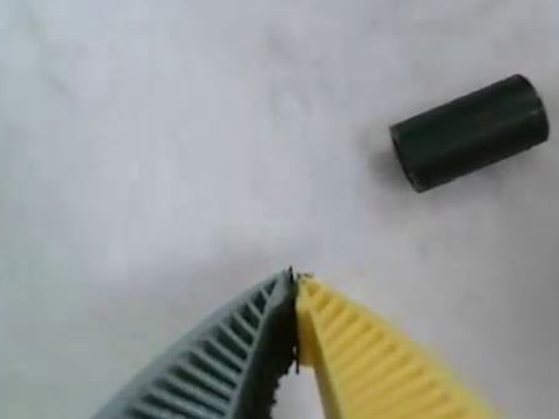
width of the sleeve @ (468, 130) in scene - 0.7 inches
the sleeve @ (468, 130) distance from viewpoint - 5.2 inches
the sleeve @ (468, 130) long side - 1.4 inches
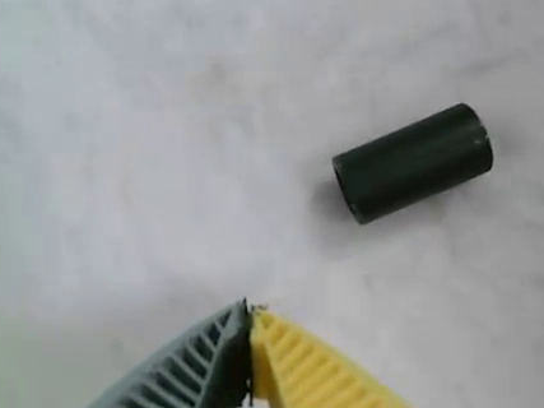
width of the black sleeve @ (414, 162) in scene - 0.7 inches
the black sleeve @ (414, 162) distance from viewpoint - 5.3 inches
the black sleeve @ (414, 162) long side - 1.4 inches
